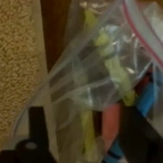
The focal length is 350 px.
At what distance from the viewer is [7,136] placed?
205 mm

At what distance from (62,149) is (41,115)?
0.224 feet

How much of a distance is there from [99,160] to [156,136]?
0.272 feet

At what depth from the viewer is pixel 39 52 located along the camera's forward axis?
0.193 metres

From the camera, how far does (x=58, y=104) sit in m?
0.205

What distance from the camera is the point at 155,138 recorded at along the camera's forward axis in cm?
14.0

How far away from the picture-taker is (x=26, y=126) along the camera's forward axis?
0.669ft

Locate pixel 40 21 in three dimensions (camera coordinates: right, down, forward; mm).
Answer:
(-23, -32, 188)

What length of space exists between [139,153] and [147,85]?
0.057 metres

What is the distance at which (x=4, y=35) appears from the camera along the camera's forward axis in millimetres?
183

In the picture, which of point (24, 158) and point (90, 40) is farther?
point (90, 40)

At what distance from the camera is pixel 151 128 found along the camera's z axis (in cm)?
14.8

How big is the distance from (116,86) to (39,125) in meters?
0.067

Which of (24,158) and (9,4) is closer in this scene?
(24,158)

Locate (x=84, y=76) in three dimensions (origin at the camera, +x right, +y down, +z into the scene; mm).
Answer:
(1, -3, 199)

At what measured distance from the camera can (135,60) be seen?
0.636 ft

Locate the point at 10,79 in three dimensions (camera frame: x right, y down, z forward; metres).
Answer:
(-0.041, -0.001, 0.194)

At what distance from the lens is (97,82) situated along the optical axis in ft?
0.652

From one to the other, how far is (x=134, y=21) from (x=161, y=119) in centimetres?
6.0
